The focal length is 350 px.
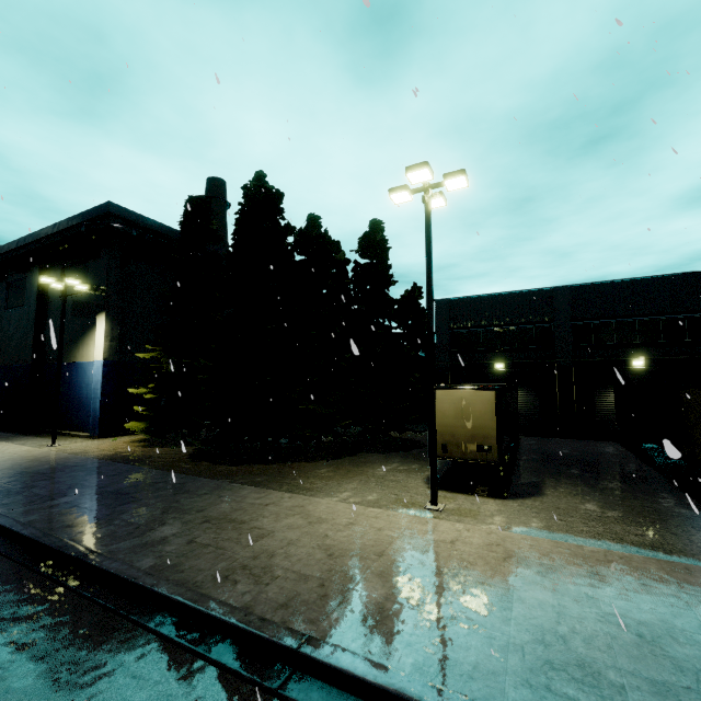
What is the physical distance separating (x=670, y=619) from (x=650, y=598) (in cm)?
52

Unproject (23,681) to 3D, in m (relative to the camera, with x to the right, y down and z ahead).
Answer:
(-4.18, 4.24, 4.48)

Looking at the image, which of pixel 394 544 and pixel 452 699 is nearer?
pixel 452 699

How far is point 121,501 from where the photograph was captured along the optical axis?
10523 mm

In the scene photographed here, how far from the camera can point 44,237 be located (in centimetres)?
2783

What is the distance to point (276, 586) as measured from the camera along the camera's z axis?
240 inches

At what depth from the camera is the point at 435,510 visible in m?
10.1

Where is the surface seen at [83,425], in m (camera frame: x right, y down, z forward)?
(-18.82, 5.29, 24.73)

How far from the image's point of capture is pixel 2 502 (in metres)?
10.5

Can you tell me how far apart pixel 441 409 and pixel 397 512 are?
377 cm

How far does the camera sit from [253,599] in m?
5.73

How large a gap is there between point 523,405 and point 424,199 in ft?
61.4

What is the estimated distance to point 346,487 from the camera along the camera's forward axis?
1231 centimetres

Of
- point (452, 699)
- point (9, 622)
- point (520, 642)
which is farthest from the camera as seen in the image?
point (9, 622)

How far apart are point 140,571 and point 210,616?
7.16 feet

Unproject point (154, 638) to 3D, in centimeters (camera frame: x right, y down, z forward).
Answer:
(-292, 430, 524)

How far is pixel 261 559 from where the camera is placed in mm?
7047

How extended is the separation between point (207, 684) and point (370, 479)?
937 cm

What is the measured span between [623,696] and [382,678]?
2.71m

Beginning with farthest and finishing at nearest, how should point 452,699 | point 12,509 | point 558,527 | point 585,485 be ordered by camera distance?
point 585,485
point 12,509
point 558,527
point 452,699

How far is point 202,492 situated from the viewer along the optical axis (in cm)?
1135

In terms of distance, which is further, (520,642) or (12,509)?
(12,509)

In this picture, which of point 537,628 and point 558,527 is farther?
point 558,527
